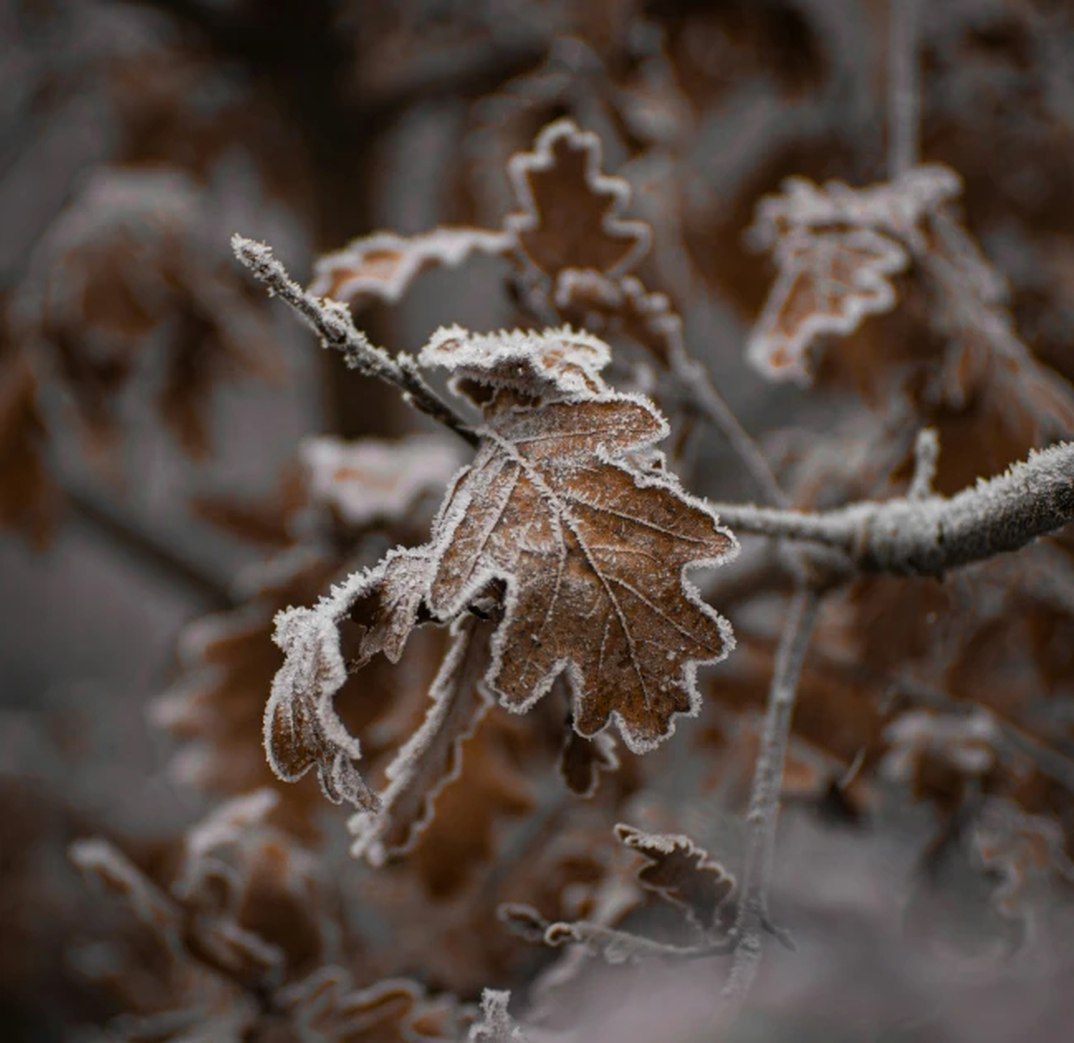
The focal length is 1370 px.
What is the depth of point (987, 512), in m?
0.258
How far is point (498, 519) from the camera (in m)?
0.239
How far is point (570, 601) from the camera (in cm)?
23.7
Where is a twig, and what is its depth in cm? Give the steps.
Pixel: (770, 793)
Edge pixels: (737, 1005), (803, 588)
Size in pixels = sqrt((803 - 737)^2 + (1005 - 588)^2) = 422 px
True size: about 8.5 cm
Depth = focal length * true size / size in pixels = 1370 * 8.5 / 422 = 27.6 cm
